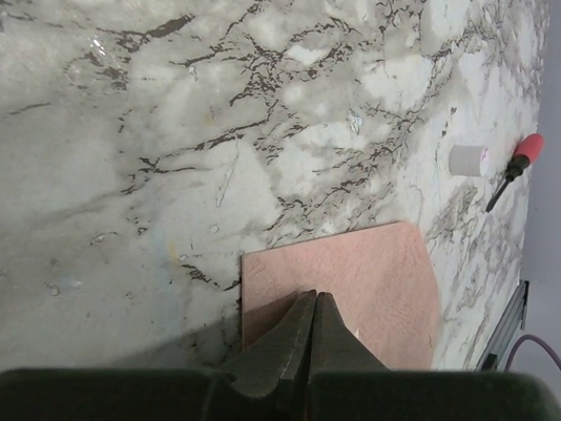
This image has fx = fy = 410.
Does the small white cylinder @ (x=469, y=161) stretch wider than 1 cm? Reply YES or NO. YES.
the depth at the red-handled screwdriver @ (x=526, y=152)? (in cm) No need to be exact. Approximately 44 cm.
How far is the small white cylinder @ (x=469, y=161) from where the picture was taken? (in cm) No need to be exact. It's roughly 26 cm from the lens.
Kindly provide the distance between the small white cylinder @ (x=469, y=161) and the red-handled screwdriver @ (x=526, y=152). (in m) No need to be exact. It's about 0.22 m.
